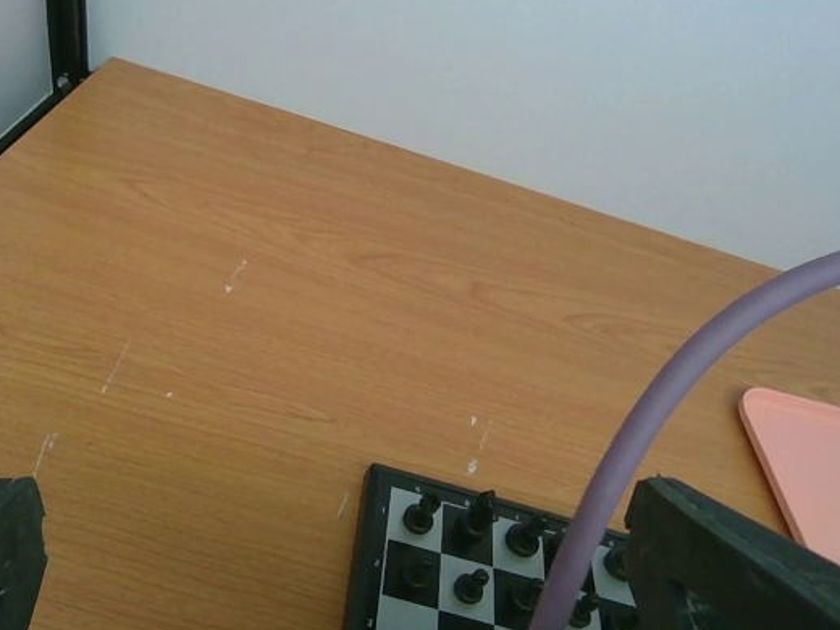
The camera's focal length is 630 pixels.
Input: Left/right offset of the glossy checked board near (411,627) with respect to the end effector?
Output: Right: 3.9 cm.
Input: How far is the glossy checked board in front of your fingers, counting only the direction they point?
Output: Roughly 14.9 cm.
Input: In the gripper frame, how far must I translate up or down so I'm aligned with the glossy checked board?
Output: Down: 22.1 cm.
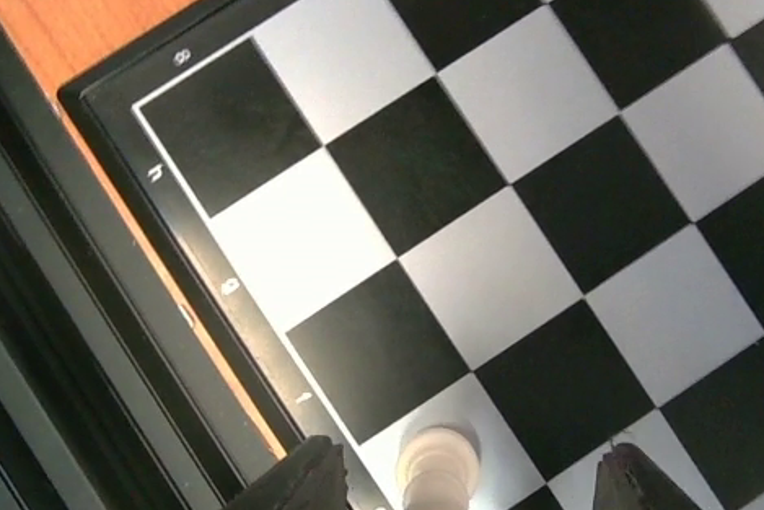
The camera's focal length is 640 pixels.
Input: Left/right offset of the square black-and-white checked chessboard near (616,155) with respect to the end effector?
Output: Right: 3.2 cm.
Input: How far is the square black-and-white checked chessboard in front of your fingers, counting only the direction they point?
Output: Roughly 7.6 cm.
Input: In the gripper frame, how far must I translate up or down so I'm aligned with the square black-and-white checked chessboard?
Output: Up: 2.7 cm.
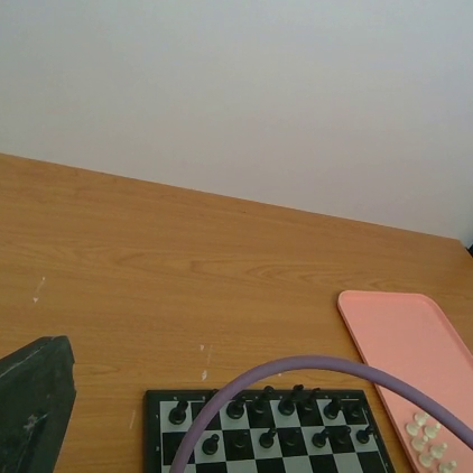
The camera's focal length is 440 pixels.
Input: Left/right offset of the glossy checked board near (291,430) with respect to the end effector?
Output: Right: 1.8 cm.
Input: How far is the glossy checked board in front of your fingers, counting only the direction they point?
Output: Roughly 26.5 cm.
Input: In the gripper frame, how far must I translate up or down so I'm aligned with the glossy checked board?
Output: Down: 36.1 cm.
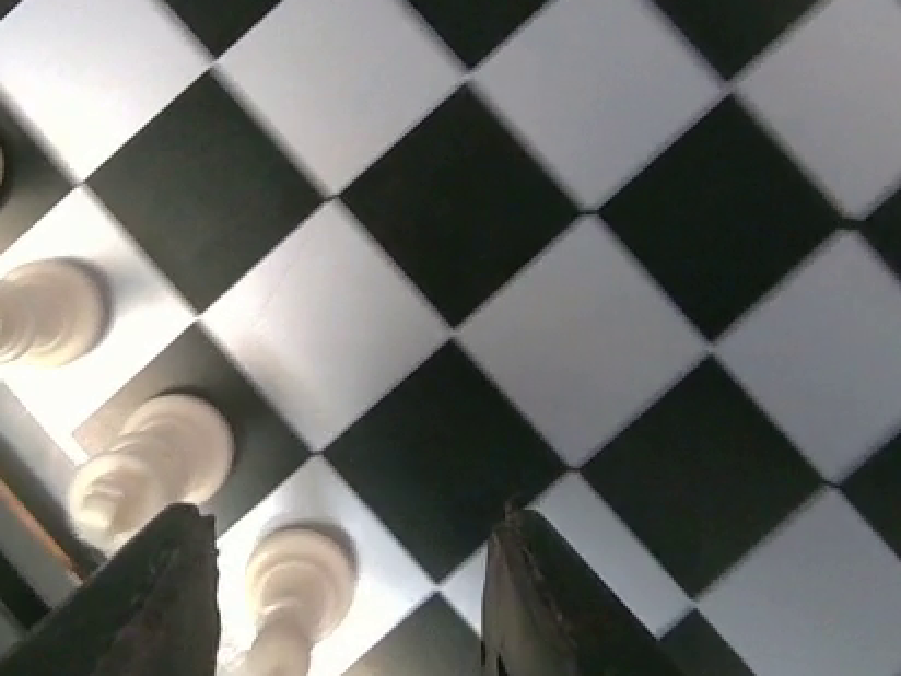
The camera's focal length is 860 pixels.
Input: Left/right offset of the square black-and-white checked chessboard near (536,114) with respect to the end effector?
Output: Right: 3.0 cm.
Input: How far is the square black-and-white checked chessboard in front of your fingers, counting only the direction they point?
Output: Roughly 7.3 cm.
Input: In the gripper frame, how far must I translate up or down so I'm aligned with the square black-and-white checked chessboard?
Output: Up: 2.9 cm.
